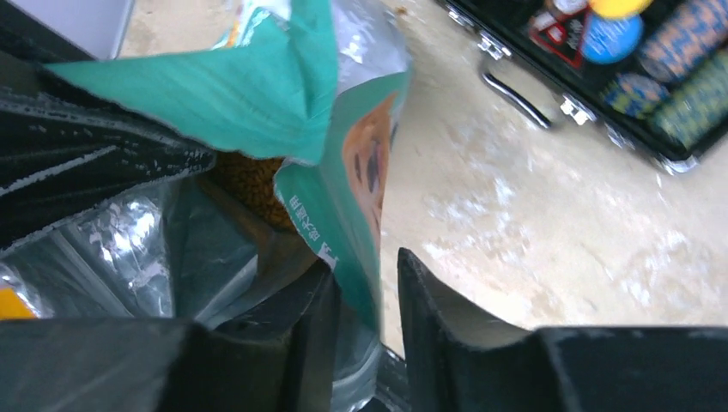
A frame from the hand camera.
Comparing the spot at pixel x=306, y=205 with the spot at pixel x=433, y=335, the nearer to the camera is the spot at pixel x=433, y=335.
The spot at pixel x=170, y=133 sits 0.114 m from the camera.
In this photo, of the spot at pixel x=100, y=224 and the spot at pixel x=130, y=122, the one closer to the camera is the spot at pixel x=130, y=122.
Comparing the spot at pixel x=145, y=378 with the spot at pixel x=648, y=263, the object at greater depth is the spot at pixel x=648, y=263.
